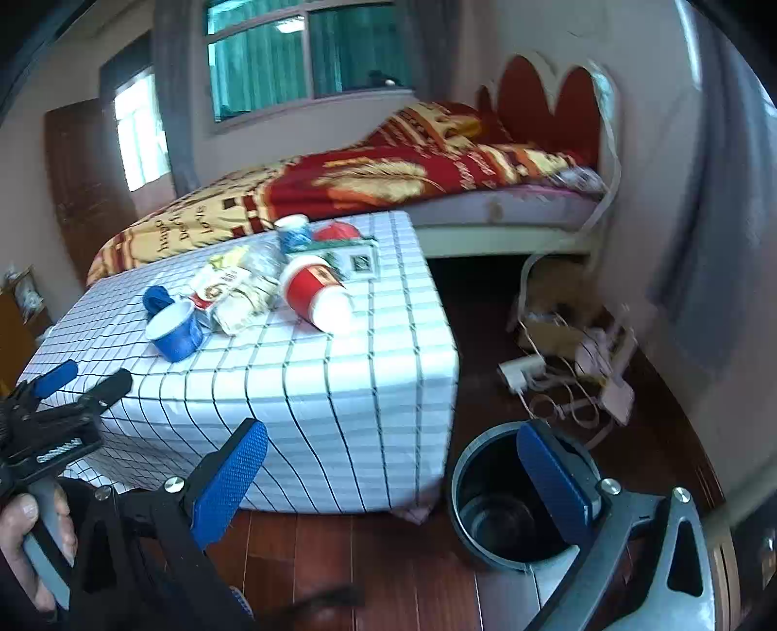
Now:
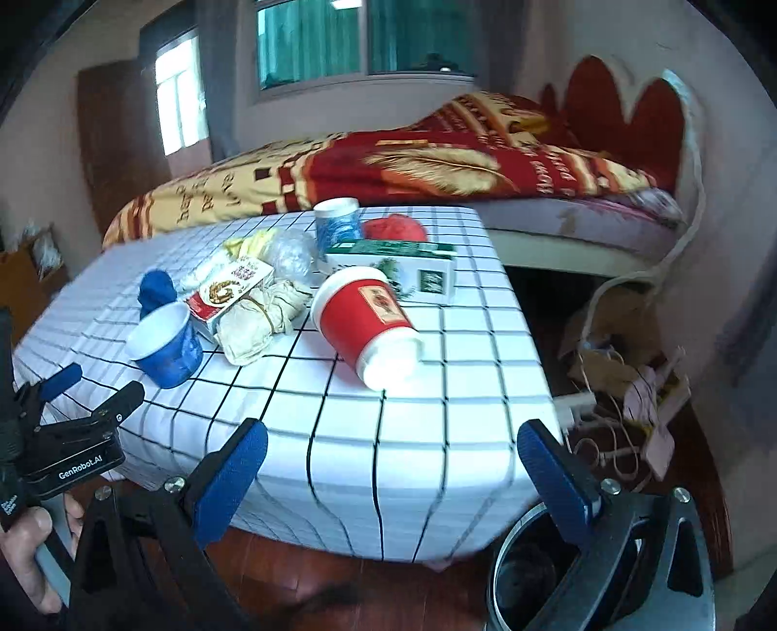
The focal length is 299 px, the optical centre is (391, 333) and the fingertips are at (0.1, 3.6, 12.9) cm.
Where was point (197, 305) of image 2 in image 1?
[197, 301]
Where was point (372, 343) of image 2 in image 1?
[316, 296]
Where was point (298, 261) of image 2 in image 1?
[268, 264]
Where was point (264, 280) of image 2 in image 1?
[244, 279]
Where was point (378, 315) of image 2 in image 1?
[320, 281]
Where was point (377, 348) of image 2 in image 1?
[319, 299]
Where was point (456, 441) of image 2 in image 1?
[378, 351]
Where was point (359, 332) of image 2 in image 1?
[308, 293]
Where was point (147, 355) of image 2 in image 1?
[166, 334]
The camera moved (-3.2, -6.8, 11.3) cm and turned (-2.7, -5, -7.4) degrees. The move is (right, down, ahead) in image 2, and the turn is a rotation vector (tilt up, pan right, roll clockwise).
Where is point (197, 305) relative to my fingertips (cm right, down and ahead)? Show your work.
Match in image 1: (197, 301)
Lens distortion: too large to triangulate
Estimated depth ≈ 26.7 cm
Right of the camera ≈ -20.6 cm
Down from the camera ≈ -3.0 cm
Offset = (right, down, depth) − fingertips = (-20.6, -3.0, 26.7) − (0.1, 3.6, 12.9) = (-20.7, -6.6, 13.8) cm
Would the fingertips close on that exact spot? no
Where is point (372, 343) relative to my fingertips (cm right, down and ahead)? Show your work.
Match in image 1: (316, 296)
Lens distortion: small
Corrected for the turn = (316, 296) rotated by (2.7, 5, 7.4) degrees = (349, 275)
Disparity in y = 275 − 343 = -68 px
Pixels from centre = 275 − 333 = -58 px
Depth = (focal length × move down − pixels from centre × move ahead) / disparity = (299 × (-6.8) − (-58) × 11.3) / (-68) = (-2033.2 − (-655.4)) / (-68) = -1377.8 / (-68) = 20.3 cm
Right of the camera = (x − centre x) × depth / focal length = (372 − 391) × 20.3 / 299 = -1.3 cm
Down from the camera = (y − centre y) × depth / focal length = (343 − 333) × 20.3 / 299 = 0.7 cm
Offset = (right, down, depth) − fingertips = (-1.3, 0.7, 20.3) − (0.1, 3.6, 12.9) = (-1.4, -2.9, 7.4) cm
Would the fingertips close on that exact spot? no
